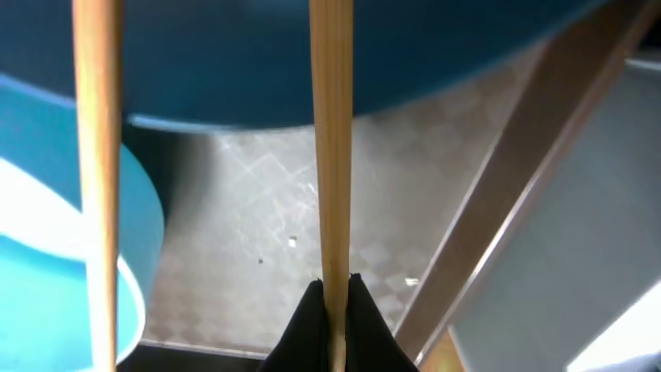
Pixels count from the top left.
> Hey, which is nearer the camera, the spot at pixel (552, 220) or the spot at pixel (84, 153)?
The spot at pixel (84, 153).
> Let me check the distance from the spot at pixel (294, 267) to the serving tray at (258, 196).
0.044 m.
> Need to know if the spot at pixel (189, 270) is further from the camera than the serving tray at (258, 196).
Yes.
> Tell me the distance from the camera to the spot at pixel (569, 252).
0.114 m.
> Looking at this photo, what's the depth of the spot at pixel (294, 267)?
0.165 m.
